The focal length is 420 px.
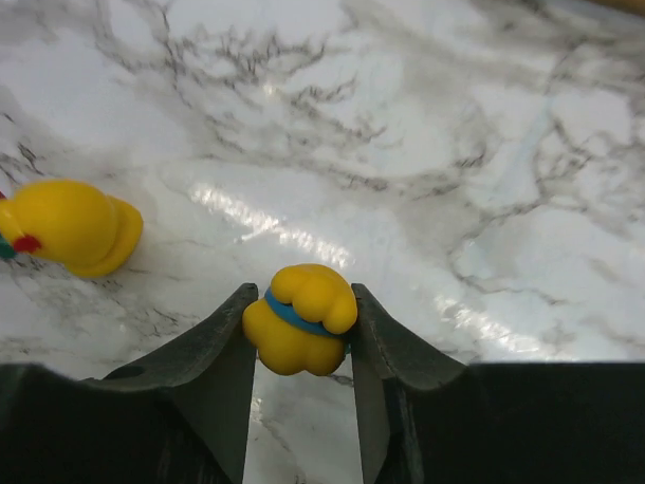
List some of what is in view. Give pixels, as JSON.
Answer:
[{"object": "blue band", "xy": [298, 318]}]

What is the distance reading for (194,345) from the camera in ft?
0.297

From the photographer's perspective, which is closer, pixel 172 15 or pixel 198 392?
pixel 198 392

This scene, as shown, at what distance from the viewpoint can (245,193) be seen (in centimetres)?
21.2

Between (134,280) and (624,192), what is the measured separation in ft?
0.814

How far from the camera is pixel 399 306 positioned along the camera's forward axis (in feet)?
0.650

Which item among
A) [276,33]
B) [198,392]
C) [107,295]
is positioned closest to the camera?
[198,392]

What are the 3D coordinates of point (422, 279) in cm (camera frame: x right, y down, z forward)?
(4.8, 1.8, 20.0)

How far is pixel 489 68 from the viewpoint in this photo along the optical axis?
0.727ft

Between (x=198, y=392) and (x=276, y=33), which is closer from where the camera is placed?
(x=198, y=392)

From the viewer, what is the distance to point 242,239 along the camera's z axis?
0.680 feet

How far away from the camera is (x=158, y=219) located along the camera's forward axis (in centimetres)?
21.1

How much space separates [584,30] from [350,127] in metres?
0.140

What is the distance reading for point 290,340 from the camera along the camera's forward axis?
0.362ft

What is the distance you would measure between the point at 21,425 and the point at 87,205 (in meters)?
0.151

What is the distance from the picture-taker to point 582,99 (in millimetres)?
216

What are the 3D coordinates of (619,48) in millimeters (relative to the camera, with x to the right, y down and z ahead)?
(160, -105, 222)

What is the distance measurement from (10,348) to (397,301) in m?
0.190
